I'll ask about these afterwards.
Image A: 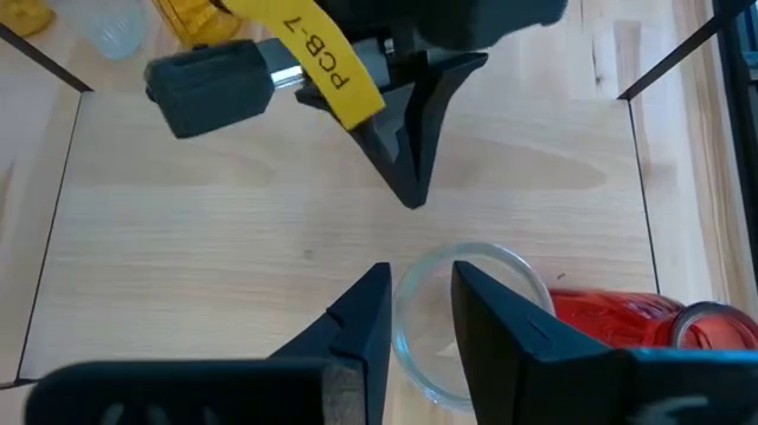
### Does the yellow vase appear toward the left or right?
Left

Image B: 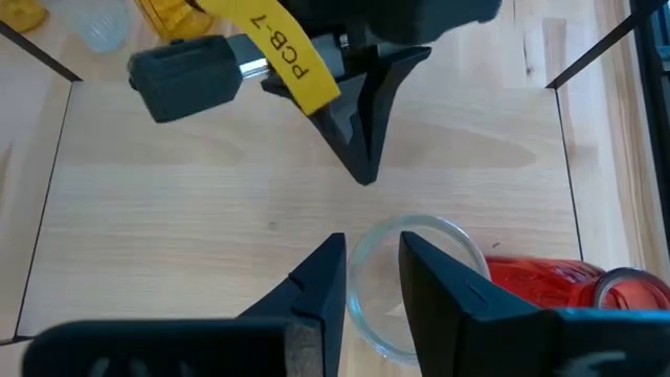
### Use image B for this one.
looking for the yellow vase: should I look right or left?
Left

